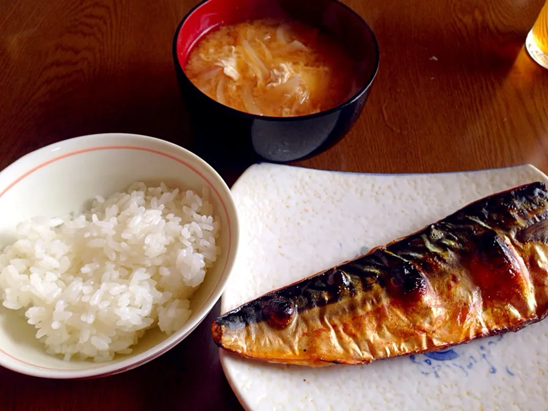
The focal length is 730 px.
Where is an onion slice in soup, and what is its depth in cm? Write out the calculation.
Location: (255, 59)
Edges: (242, 40), (267, 76)
Span in pixels = √((267 - 242)² + (76 - 40)²) = 44 px
True span ≈ 2.5 cm
Distance from the camera = focal length · true span / span in pixels = 730 · 2.5 / 44 = 41.5 cm
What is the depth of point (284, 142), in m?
0.379
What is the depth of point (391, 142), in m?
0.436
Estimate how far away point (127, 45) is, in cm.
47.8
